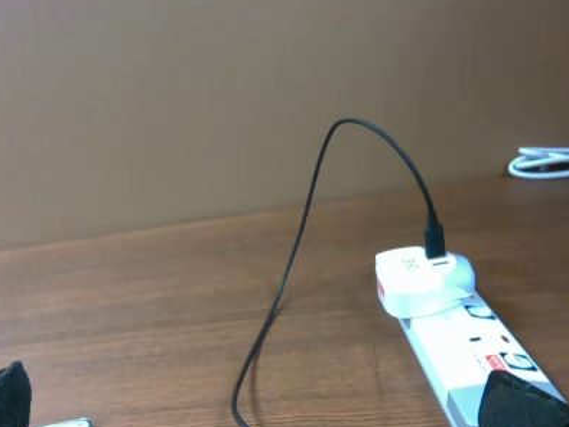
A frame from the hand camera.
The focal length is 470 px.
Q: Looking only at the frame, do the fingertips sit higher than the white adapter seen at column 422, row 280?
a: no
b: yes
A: a
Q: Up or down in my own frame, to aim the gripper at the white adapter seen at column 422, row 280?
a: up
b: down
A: b
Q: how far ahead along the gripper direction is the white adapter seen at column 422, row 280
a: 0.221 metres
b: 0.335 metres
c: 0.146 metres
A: a
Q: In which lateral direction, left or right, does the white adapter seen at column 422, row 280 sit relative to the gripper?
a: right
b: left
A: a
